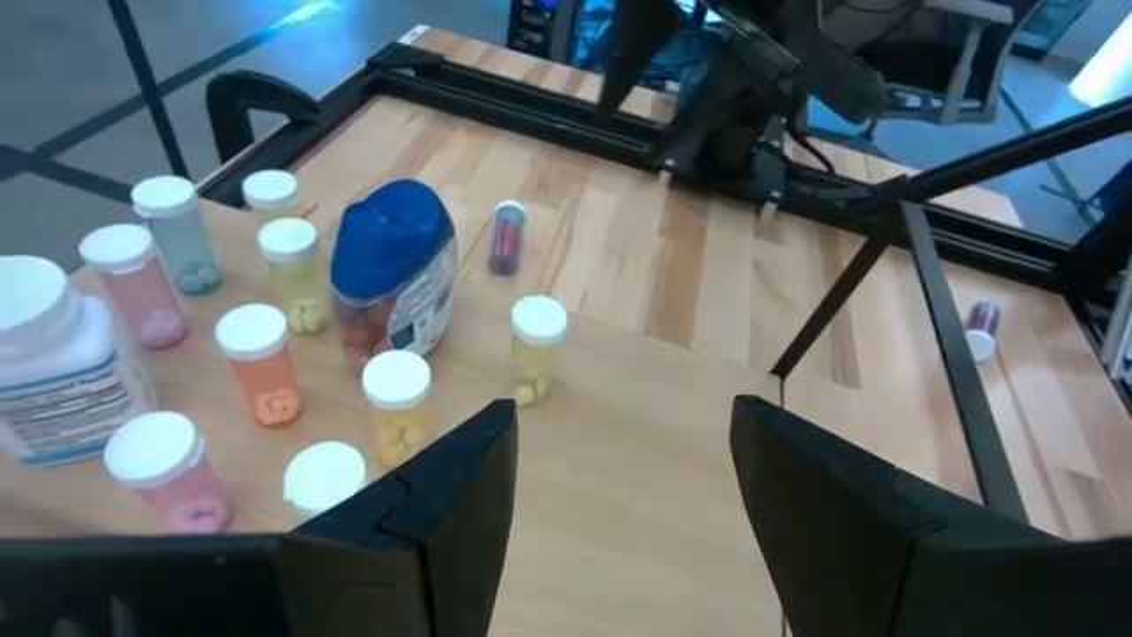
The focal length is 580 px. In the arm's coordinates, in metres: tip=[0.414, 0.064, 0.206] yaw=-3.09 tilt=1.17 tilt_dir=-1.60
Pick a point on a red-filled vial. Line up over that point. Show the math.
Red-filled vial: pixel (504, 257)
Where the gripper would land: below the image
Error right in the image ≈ -0.028 m
Error up in the image ≈ 0.280 m
Image right, in the arm's axes = (cos(yaw), sin(yaw)) = (cos(-3.09), sin(-3.09)) = (-0.999, -0.052)
Image up, in the arm's axes = (-sin(yaw), cos(yaw)) = (0.052, -0.999)
Move = error right × image right + error up × image up = -0.028 × (-0.999, -0.052) + 0.280 × (0.052, -0.999) = (0.043, -0.278) m
New position = tip + move = (0.414, 0.064) + (0.043, -0.278) = (0.457, -0.214) m
Distance to move = √(0.043² + (-0.278)²) = 0.281 m
Lined up already (within 0.02 m)? 0.281 ≥ 0.02, so no
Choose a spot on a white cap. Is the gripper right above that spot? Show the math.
White cap: pixel (154, 448)
Where the gripper would land: below the image
Error right in the image ≈ -0.136 m
Error up in the image ≈ 0.044 m
Image right, in the arm's axes = (cos(yaw), sin(yaw)) = (cos(-3.09), sin(-3.09)) = (-0.999, -0.052)
Image up, in the arm's axes = (-sin(yaw), cos(yaw)) = (0.052, -0.999)
Move = error right × image right + error up × image up = -0.136 × (-0.999, -0.052) + 0.044 × (0.052, -0.999) = (0.138, -0.037) m
New position = tip + move = (0.414, 0.064) + (0.138, -0.037) = (0.552, 0.027) m
Distance to move = √(0.138² + (-0.037)²) = 0.143 m
Lined up (within 0.02 m)? 0.143 ≥ 0.02, so no
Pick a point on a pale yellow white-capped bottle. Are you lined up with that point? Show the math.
Pale yellow white-capped bottle: pixel (540, 319)
Where the gripper would land: below the image
Error right in the image ≈ -0.007 m
Error up in the image ≈ 0.130 m
Image right, in the arm's axes = (cos(yaw), sin(yaw)) = (cos(-3.09), sin(-3.09)) = (-0.999, -0.052)
Image up, in the arm's axes = (-sin(yaw), cos(yaw)) = (0.052, -0.999)
Move = error right × image right + error up × image up = -0.007 × (-0.999, -0.052) + 0.130 × (0.052, -0.999) = (0.014, -0.130) m
New position = tip + move = (0.414, 0.064) + (0.014, -0.130) = (0.428, -0.066) m
Distance to move = √(0.014² + (-0.130)²) = 0.131 m
Lined up (within 0.02 m)? 0.131 ≥ 0.02, so no
